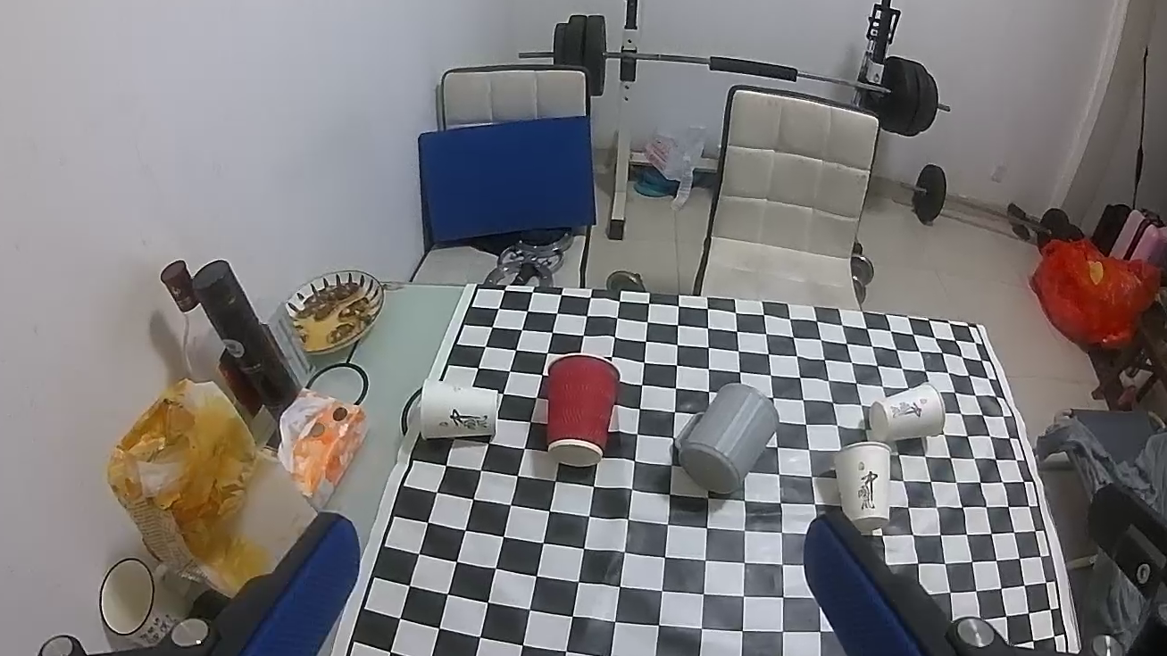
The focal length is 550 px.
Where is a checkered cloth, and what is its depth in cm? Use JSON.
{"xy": [612, 642], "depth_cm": 50.0}
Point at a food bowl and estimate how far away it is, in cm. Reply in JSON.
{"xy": [334, 311], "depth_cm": 81.3}
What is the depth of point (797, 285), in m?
1.328
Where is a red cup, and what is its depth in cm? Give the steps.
Position in the image: (582, 380)
Endpoints: (582, 466), (584, 354)
Span in pixels = √((584 - 582)² + (466 - 354)²) = 112 px
True span ≈ 12.9 cm
Distance = focal length × true span / span in pixels = 550 × 12.9 / 112 = 63.3 cm
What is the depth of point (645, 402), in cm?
70.3
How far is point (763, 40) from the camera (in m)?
2.022
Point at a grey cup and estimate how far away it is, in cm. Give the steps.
Position in the image: (721, 444)
Endpoints: (696, 481), (756, 390)
Span in pixels = √((756 - 696)² + (481 - 390)²) = 109 px
True span ≈ 12.3 cm
Distance = focal length × true span / span in pixels = 550 × 12.3 / 109 = 62.1 cm
